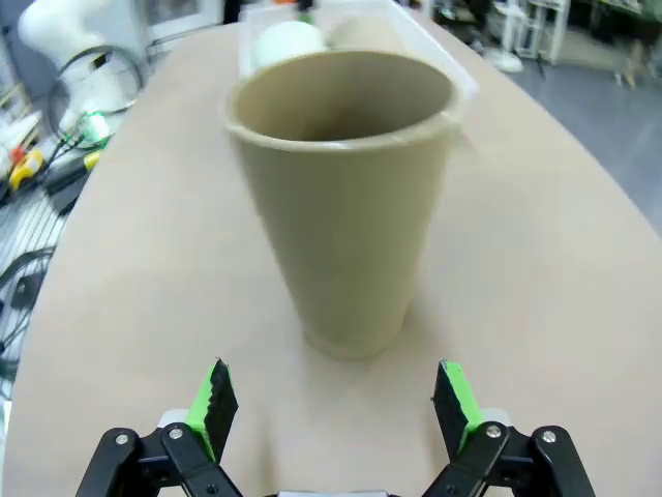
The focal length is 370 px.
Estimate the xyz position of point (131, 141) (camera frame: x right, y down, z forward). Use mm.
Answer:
(-270, -161, 437)

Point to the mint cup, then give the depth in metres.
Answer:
(291, 42), 0.334 metres

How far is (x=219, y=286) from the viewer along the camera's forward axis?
27.0cm

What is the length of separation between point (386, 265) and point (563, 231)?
21.9 cm

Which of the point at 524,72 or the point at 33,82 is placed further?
the point at 33,82

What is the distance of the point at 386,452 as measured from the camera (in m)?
0.19

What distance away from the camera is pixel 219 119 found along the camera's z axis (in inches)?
17.28

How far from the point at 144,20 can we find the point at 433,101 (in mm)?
4321

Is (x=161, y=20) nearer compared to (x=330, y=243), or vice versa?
(x=330, y=243)

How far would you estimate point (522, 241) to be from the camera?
273 mm

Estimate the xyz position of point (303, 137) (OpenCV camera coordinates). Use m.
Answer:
(-0.014, -0.058, 0.169)

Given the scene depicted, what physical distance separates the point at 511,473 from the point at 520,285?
0.620ft

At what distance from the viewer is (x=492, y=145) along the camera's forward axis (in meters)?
0.36

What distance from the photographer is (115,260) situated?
0.30 metres

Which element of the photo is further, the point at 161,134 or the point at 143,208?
the point at 161,134

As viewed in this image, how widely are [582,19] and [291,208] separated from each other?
5283mm

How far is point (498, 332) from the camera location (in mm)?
226

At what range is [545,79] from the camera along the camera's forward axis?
2.39 m
